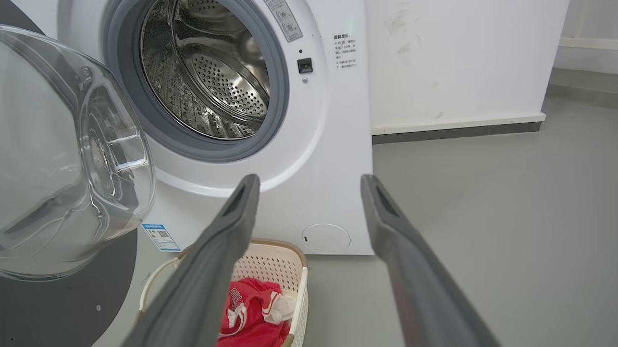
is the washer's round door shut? no, it's open
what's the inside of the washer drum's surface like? it's shiny metal dotted with lots of small holes.
Quick one: depth of the cream perforated basket near (293, 266)? 56.1 centimetres
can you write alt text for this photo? a gripper reaches toward a basket of laundry in front of a white front-loading washer.
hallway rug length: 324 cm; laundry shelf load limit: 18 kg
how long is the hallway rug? the hallway rug is 324 cm long.
